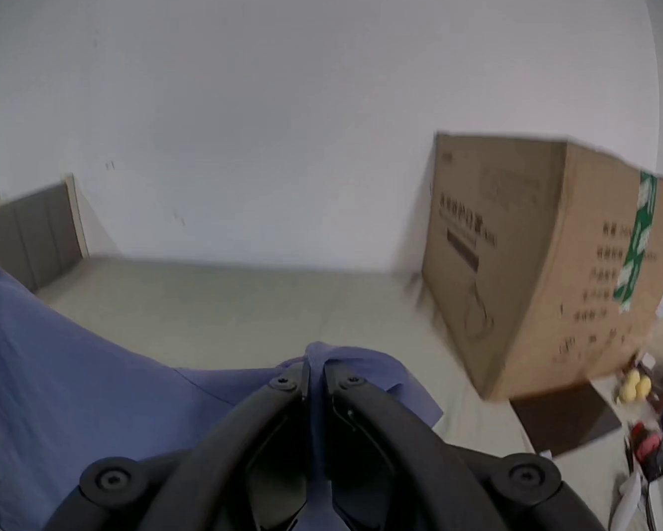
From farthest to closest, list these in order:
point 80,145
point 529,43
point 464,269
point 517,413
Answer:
point 80,145
point 529,43
point 464,269
point 517,413

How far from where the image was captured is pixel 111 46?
23.86 inches

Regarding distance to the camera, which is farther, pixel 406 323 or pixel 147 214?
pixel 147 214

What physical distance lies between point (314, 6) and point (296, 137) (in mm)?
452

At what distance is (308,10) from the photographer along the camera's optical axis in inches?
25.12

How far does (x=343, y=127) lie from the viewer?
2.737ft

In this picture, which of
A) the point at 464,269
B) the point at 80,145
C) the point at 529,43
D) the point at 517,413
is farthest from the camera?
the point at 80,145

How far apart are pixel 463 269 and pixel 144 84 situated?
3.788 feet

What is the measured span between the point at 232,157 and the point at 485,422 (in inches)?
39.07

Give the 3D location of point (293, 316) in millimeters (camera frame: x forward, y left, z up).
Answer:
(720, 98, -133)

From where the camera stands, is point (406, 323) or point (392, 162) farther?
point (392, 162)

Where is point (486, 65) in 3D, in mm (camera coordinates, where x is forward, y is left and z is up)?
(719, -548, 678)

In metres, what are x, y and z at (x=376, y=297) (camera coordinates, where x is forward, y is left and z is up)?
(0.791, -0.126, -0.092)

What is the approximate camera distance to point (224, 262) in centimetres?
100.5

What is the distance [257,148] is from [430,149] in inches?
22.95

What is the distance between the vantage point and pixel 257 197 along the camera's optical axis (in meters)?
0.931

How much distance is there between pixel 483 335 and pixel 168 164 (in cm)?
106.9

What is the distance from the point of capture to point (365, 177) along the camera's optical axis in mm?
915

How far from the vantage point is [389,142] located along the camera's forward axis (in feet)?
2.822

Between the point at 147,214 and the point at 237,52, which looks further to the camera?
the point at 147,214

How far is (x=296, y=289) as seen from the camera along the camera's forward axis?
32.76 inches

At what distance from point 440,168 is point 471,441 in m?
0.684

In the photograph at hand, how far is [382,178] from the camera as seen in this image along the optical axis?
91.9cm
